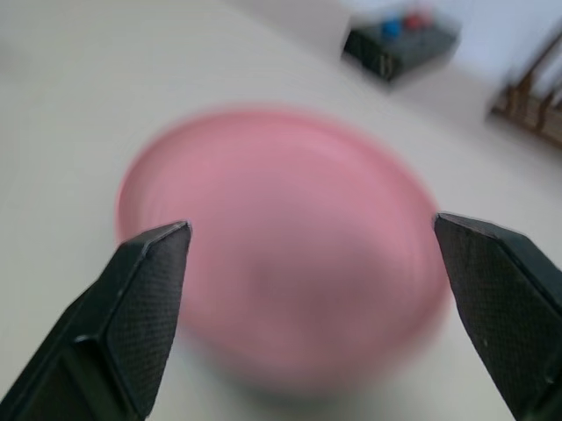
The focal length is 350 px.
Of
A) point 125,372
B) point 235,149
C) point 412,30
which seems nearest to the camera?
point 125,372

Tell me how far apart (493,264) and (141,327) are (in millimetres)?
74

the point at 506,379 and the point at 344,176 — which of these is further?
the point at 344,176

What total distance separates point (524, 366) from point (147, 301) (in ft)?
0.24

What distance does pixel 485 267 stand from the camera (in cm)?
7.6

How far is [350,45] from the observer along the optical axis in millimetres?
427

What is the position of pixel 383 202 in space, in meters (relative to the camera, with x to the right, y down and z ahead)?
(0.081, -0.006, 0.262)

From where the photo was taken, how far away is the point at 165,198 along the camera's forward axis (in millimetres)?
212

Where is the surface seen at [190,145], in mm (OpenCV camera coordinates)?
(-59, -45, 238)

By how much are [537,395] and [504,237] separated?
0.03m

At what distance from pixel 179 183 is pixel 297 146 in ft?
0.34

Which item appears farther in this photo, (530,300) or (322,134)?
(322,134)

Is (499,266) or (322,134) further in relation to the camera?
(322,134)

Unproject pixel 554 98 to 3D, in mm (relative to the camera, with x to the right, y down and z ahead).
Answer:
(391, -157, 481)

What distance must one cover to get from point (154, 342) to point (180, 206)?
0.493 feet

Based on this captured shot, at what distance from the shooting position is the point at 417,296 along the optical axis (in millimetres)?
199

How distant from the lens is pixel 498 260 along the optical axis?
72 millimetres

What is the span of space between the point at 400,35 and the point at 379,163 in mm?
254

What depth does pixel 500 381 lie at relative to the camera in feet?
0.23

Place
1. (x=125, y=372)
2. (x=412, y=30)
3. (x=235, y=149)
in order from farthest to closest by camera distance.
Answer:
1. (x=412, y=30)
2. (x=235, y=149)
3. (x=125, y=372)

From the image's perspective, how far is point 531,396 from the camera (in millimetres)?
63

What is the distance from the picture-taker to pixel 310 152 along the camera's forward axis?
278mm

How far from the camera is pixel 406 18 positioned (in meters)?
0.47
